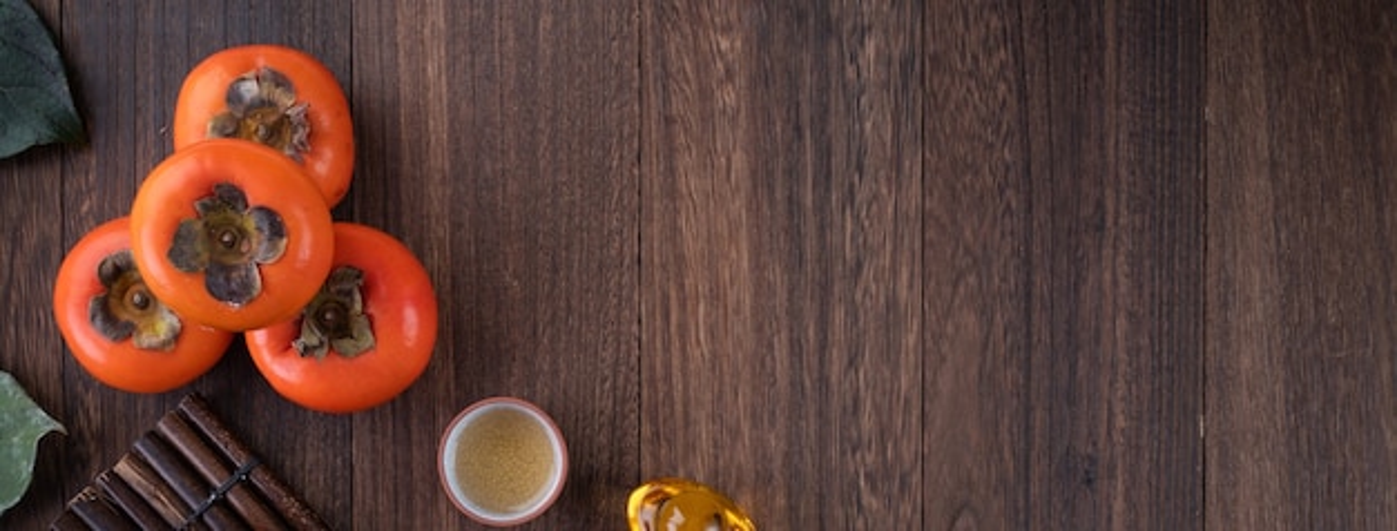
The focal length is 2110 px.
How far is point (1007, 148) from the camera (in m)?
0.94
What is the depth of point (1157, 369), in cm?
94.4
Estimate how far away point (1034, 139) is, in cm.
93.8
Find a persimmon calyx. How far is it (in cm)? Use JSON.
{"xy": [228, 244], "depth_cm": 81.2}
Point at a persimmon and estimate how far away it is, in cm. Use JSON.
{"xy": [230, 235], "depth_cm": 81.3}
